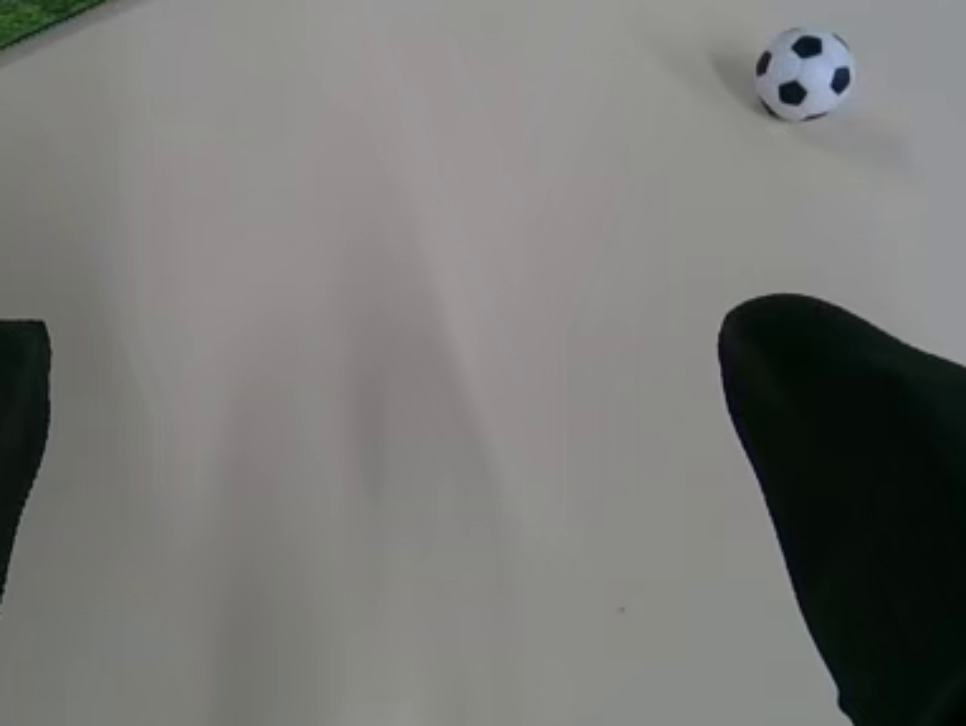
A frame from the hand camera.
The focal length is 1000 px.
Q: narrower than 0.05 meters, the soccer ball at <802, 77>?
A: yes
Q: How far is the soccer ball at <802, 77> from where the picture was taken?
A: 250 millimeters
